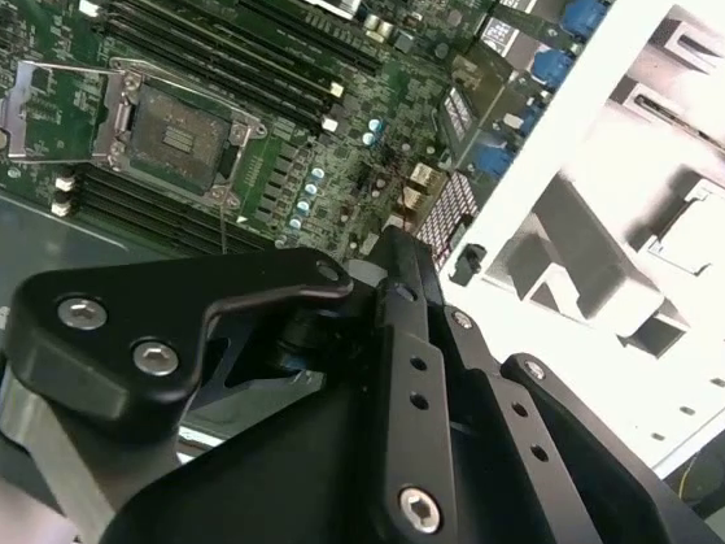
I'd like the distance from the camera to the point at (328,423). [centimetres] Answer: The camera is 8.0 centimetres from the point at (328,423).
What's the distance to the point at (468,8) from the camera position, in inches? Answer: Its depth is about 11.6 inches.
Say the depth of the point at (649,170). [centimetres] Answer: That's 35.0 centimetres.
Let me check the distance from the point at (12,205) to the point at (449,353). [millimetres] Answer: It's about 366 millimetres.
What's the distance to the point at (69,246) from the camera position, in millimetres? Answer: It's roughly 352 millimetres from the lens.
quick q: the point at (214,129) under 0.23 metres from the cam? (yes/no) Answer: No
